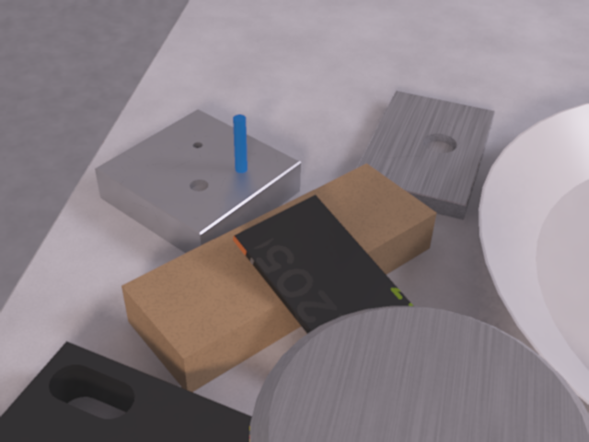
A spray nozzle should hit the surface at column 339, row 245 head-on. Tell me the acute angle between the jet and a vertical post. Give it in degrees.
Approximately 15°

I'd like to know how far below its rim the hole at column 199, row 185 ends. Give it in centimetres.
Approximately 0.4 cm

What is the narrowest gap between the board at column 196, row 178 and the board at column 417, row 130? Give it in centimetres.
Approximately 2.6 cm

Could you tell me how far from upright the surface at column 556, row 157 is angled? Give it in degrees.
Approximately 51°

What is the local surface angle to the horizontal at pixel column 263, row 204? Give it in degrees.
Approximately 90°

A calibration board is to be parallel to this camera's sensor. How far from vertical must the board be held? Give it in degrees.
Approximately 42°

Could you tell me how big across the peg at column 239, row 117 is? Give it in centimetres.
Approximately 0.6 cm

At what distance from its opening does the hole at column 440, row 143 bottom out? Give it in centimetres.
Approximately 0.5 cm

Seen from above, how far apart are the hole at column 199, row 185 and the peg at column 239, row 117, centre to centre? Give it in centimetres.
Approximately 2.3 cm

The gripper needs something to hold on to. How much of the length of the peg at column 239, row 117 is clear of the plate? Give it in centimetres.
Approximately 3.0 cm

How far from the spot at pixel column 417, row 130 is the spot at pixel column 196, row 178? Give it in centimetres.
Approximately 12.9 cm

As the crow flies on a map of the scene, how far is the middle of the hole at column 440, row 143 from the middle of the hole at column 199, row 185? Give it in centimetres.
Approximately 13.5 cm

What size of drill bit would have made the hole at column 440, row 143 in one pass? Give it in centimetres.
Approximately 1.8 cm

